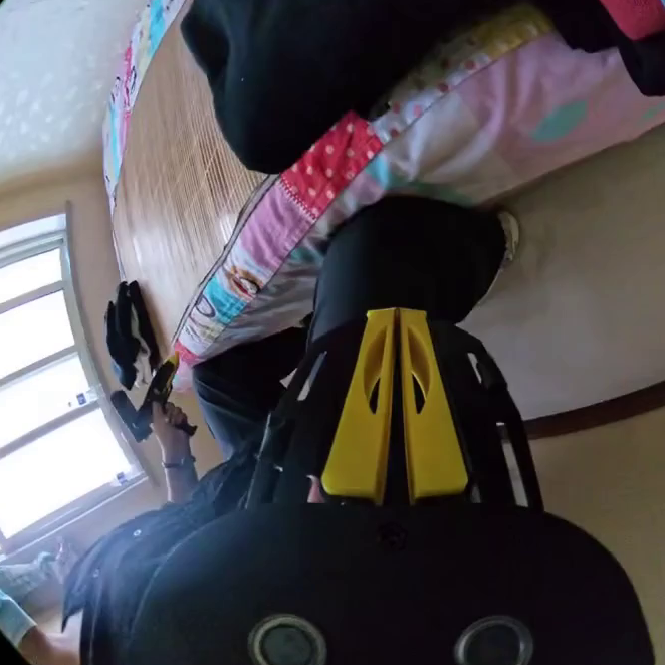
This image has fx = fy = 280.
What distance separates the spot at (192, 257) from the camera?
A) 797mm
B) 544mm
B)
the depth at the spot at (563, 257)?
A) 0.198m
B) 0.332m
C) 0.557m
C)
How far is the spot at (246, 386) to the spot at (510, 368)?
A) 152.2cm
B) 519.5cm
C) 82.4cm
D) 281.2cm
C)
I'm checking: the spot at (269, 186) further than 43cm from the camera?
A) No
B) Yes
A)
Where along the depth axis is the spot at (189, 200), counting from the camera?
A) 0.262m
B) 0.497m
B)
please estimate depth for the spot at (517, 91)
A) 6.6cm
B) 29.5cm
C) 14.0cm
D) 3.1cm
C)
